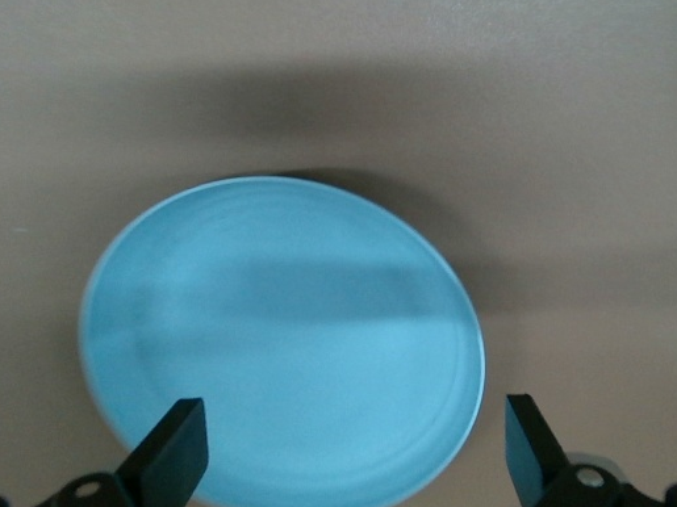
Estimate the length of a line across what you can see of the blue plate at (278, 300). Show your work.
Actual size ≈ 20.2 cm
Edges: (124, 231), (446, 465)
Size in pixels = √((446 - 124)² + (465 - 231)²) = 398 px
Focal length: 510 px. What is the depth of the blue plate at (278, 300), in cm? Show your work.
Depth = focal length × actual size / size in pixels = 510 × 20.2 / 398 = 25.9 cm
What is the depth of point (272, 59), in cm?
23.0
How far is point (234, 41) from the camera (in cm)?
22.8
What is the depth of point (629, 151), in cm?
23.5
